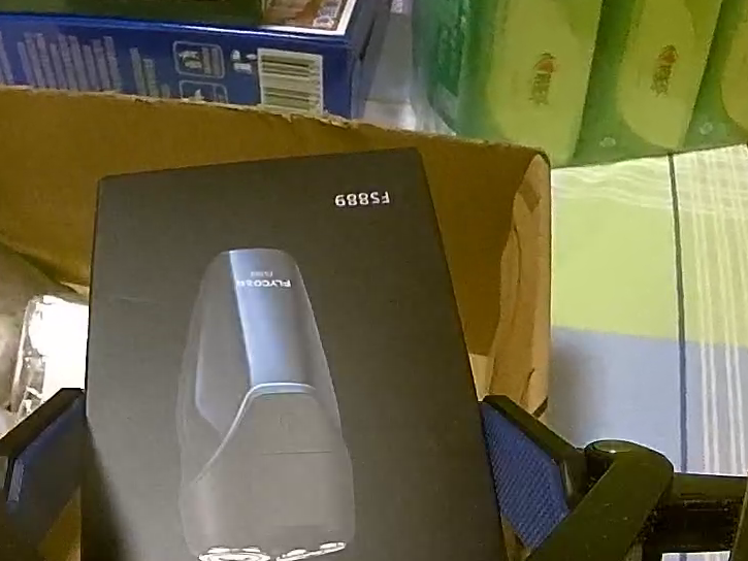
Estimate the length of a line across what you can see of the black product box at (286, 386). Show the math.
Physical size ≈ 6.9 cm
Endpoints: (87, 382), (475, 390)
Size in the image = sqrt((475 - 87)^2 + (390 - 382)^2) = 388 px
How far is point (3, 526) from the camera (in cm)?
7.4
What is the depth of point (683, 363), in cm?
34.4
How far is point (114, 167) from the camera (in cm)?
32.0
